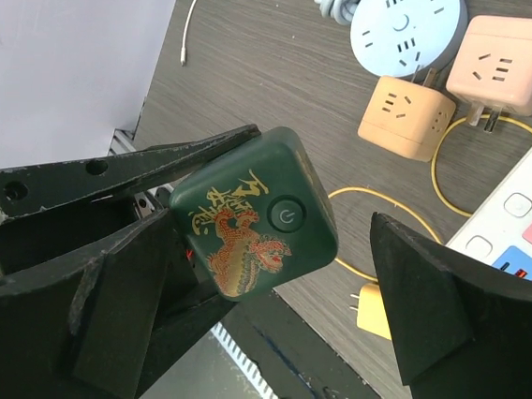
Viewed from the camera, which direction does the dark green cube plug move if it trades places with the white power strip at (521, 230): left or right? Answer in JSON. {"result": "right"}
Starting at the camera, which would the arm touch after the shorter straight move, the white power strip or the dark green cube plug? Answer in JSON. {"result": "the dark green cube plug"}
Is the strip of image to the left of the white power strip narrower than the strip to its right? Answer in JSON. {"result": "no"}
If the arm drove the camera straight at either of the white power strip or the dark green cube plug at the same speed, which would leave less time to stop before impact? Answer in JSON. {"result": "the dark green cube plug"}
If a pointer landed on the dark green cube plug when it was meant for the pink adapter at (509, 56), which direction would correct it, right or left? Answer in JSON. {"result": "right"}
